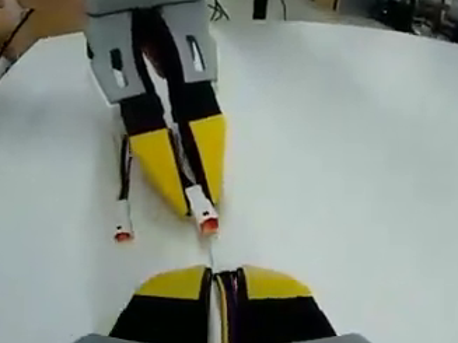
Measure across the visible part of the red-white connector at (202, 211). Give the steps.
Actual size ≈ 2.9 cm
Edges: (190, 186), (213, 232)
Size in pixels = √((213 − 190)² + (232 − 186)²) = 51 px
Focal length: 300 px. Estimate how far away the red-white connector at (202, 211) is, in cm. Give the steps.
Depth = focal length × actual size / size in pixels = 300 × 2.9 / 51 = 17.1 cm
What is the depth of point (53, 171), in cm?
20.4
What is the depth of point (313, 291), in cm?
13.6
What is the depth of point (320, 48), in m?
0.447
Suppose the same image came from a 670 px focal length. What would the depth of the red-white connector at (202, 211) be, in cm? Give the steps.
Depth = focal length × actual size / size in pixels = 670 × 2.9 / 51 = 38.1 cm
